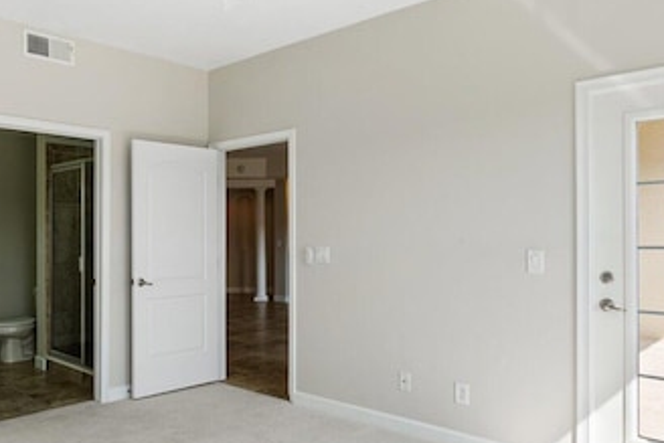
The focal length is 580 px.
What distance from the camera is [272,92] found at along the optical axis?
4.66 meters

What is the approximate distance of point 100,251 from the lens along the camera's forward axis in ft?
14.0

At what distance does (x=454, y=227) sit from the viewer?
148 inches

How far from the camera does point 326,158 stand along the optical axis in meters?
4.34

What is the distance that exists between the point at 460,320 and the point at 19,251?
4.62 meters

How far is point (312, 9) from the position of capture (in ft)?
12.7

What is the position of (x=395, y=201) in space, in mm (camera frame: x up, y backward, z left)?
(133, -3998, -389)

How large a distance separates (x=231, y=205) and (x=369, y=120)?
782 cm

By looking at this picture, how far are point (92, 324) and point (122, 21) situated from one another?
2.65m

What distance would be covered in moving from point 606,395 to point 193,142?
352 centimetres

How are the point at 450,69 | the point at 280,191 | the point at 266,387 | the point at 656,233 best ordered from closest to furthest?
the point at 656,233
the point at 450,69
the point at 266,387
the point at 280,191

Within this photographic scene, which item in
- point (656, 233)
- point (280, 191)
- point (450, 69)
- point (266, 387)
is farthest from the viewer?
point (280, 191)

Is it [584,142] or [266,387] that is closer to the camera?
[584,142]

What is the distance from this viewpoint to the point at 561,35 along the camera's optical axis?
3.41 m

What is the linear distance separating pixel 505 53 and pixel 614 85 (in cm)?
61

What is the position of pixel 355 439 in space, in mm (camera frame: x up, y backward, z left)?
(-1382, -3743, -120)

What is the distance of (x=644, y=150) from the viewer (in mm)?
3240

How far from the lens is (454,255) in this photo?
12.3 ft

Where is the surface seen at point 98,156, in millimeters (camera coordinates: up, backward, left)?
(511, -4312, 1842)

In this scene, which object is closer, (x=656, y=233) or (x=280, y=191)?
(x=656, y=233)

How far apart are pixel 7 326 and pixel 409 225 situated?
153 inches

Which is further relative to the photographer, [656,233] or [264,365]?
[264,365]

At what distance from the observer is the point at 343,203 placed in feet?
13.9
